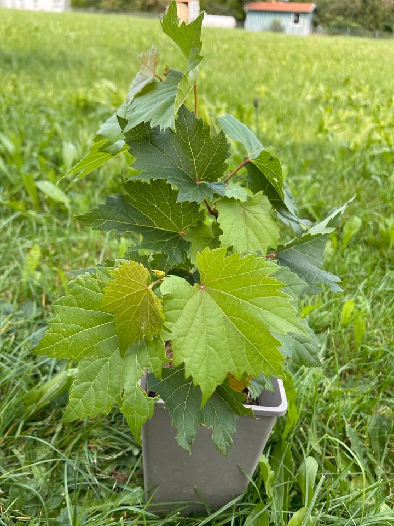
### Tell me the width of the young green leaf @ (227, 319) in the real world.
Roughly 0.108 metres.

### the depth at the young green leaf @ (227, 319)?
Roughly 0.412 metres.

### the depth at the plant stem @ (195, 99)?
Roughly 0.470 metres.

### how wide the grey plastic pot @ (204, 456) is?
Roughly 0.112 metres.

